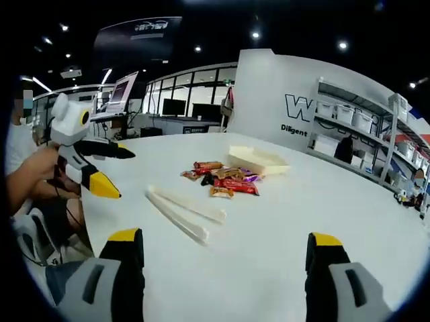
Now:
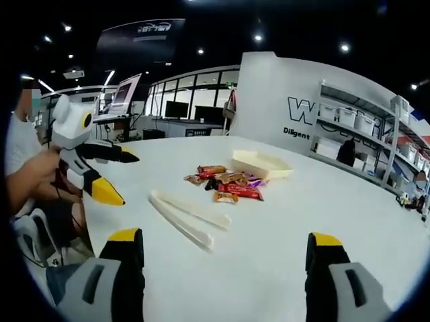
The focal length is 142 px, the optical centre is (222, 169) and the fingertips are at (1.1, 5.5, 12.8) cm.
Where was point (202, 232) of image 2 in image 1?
[199, 227]
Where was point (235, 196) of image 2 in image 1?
[231, 191]
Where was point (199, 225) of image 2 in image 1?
[196, 220]
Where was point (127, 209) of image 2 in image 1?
[124, 203]
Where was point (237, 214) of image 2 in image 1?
[233, 209]
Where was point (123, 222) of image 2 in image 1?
[120, 217]
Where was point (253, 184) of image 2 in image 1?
[249, 179]
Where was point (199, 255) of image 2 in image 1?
[196, 252]
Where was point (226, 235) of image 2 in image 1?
[222, 229]
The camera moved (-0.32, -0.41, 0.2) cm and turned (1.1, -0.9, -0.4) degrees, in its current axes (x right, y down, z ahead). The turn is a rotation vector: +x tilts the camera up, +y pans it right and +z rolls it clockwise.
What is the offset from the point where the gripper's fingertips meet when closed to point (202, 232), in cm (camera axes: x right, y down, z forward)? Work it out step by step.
Match in image 1: (199, 227)
Lens distortion: small
With the camera's turn undone = (199, 227) rotated by (-1.1, 0.9, 0.4) degrees = (201, 230)
Shift in y = 230 - 232 = -2 px, too small to triangulate
Depth by eye ~ 17.2 cm
Right of the camera ~ -2.7 cm
Down from the camera ~ 8.4 cm
Offset = (right, down, depth) - fingertips = (-2.7, 8.4, 17.2) - (1.1, 5.5, 12.8) = (-3.8, 2.9, 4.4) cm
Between the fingers? no
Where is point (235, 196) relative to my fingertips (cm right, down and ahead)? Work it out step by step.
Match in image 1: (231, 191)
Lens distortion: small
With the camera's turn undone = (231, 191) rotated by (-1.1, 0.9, 0.4) degrees = (233, 194)
Shift in x = 233 - 235 = -2 px, too small to triangulate
Depth by eye ~ 25.7 cm
Right of the camera ~ 2.3 cm
Down from the camera ~ 5.1 cm
Offset = (right, down, depth) - fingertips = (2.3, 5.1, 25.7) - (1.1, 5.5, 12.8) = (1.2, -0.4, 12.9) cm
Between the fingers? no
